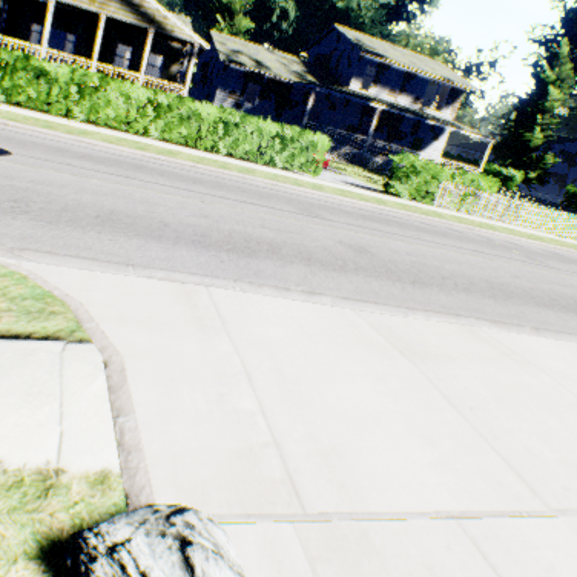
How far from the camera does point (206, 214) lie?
945 cm

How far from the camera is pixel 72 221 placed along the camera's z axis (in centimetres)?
679

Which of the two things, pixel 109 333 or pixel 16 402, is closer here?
pixel 16 402

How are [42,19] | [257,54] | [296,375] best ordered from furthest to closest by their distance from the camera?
[257,54] > [42,19] > [296,375]

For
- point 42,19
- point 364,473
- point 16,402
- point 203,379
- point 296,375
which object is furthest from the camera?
point 42,19

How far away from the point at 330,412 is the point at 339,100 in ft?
118

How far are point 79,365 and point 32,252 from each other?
240 centimetres

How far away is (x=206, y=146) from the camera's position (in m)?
17.5

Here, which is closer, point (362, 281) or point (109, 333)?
point (109, 333)

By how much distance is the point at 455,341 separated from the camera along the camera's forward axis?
6.94m

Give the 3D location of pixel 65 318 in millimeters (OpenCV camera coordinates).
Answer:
(-1985, 248, 4273)

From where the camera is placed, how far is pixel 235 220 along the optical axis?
31.8 feet

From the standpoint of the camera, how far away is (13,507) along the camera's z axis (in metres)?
2.58

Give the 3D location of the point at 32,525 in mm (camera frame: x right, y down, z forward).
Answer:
(-1292, 1166, 2570)

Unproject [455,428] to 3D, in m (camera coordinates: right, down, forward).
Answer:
(1.48, 1.22, 4.88)

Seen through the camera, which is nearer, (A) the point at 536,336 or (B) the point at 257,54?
(A) the point at 536,336

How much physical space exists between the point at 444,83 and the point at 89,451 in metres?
42.6

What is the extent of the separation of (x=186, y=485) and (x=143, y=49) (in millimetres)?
30867

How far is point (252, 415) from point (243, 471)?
1.97 ft

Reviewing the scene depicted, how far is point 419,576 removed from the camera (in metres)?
3.25

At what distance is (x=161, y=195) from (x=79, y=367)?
21.8 feet

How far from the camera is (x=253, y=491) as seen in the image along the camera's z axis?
3371 mm

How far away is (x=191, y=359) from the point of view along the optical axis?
4415 mm
